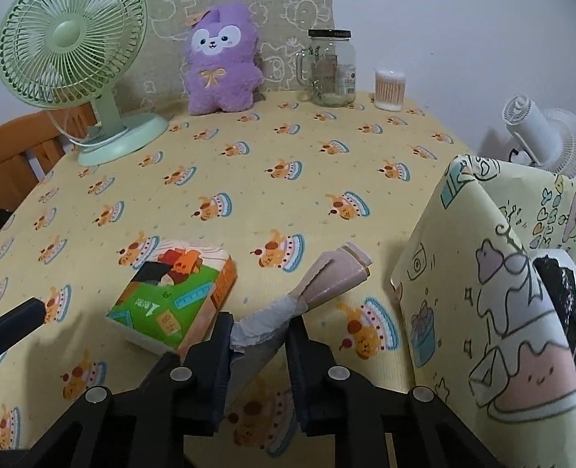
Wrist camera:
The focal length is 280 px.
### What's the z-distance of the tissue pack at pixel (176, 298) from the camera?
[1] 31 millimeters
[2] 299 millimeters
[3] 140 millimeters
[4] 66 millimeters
3

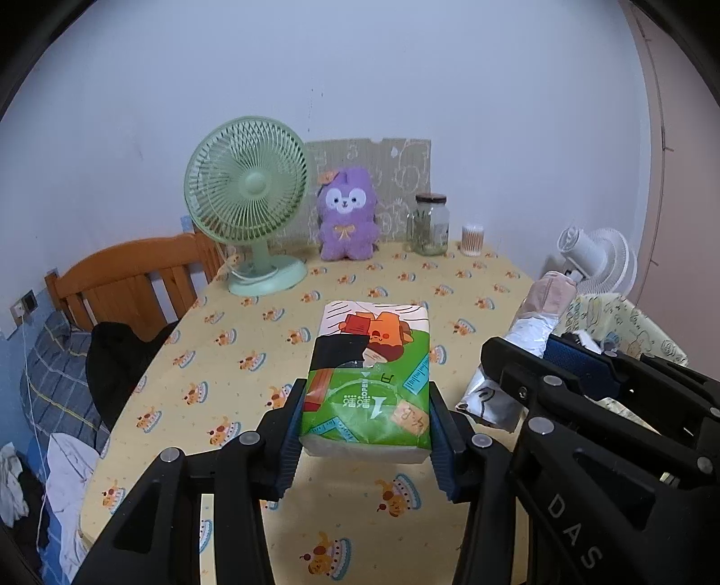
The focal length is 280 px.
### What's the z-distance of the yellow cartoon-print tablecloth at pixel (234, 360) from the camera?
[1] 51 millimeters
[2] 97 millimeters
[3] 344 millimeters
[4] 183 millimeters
3

